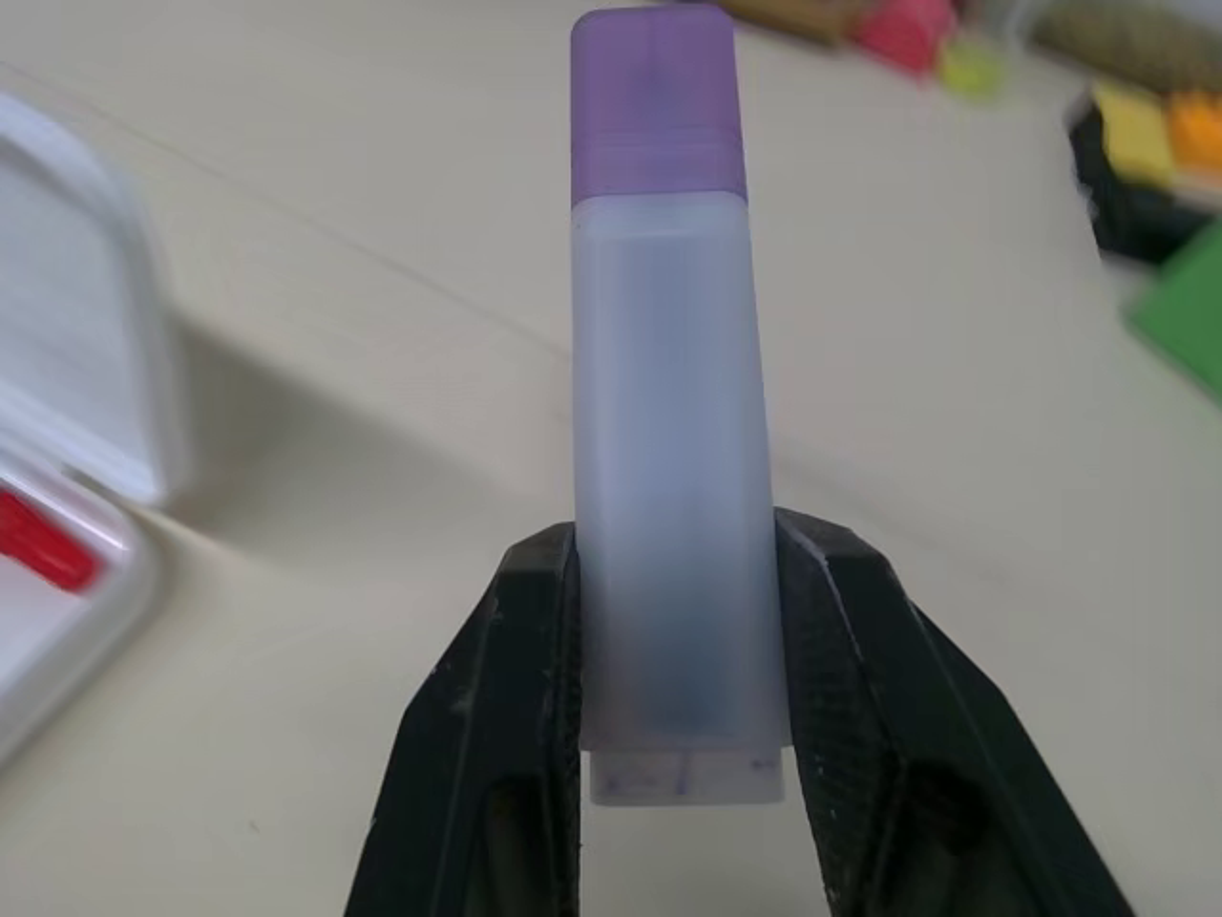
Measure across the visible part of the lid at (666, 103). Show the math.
Physical size: about 2.3 cm
Edges: (572, 106), (738, 101)
Size in pixels = sqrt((738 - 572)^2 + (106 - 101)^2) = 166 px
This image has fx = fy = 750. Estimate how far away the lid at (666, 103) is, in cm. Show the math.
Distance = focal length * physical size / size in pixels = 750 * 2.3 / 166 = 10.4 cm
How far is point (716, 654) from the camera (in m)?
0.084
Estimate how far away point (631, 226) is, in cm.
9.8
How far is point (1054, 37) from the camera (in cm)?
48.0
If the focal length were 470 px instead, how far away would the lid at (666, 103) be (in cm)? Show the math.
Distance = focal length * physical size / size in pixels = 470 * 2.3 / 166 = 6.5 cm
